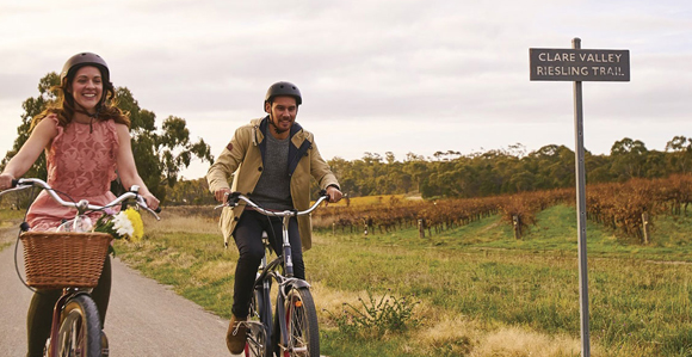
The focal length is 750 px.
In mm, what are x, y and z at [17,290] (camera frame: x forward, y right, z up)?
(14183, -6225, -2127)

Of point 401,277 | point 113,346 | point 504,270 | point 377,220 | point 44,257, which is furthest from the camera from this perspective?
point 377,220

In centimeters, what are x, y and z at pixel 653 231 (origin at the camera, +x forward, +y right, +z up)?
(4035, 1671, -286)

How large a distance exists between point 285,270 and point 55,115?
178 centimetres

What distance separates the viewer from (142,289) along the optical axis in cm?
1471

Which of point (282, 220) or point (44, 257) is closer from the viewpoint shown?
point (44, 257)

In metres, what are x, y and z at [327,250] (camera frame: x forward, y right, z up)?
(24.84, -0.61, -2.39)

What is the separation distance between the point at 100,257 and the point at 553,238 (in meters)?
42.3

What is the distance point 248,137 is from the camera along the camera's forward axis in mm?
5555

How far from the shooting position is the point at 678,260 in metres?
28.4

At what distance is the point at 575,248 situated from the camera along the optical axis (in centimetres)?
3824

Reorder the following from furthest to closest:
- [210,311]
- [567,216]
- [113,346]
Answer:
[567,216] > [210,311] > [113,346]

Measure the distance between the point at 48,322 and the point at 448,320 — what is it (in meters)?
5.58

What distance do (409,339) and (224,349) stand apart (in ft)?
6.65

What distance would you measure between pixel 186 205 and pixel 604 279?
60.4m

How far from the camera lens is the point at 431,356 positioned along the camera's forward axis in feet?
24.4

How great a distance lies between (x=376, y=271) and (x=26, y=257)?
12003mm

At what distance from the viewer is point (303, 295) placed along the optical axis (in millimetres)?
4789

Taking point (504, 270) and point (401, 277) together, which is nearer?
point (401, 277)

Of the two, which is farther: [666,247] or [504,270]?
[666,247]

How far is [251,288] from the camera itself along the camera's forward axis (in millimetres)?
5641

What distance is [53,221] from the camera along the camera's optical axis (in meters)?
4.22

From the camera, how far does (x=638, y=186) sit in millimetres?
49560
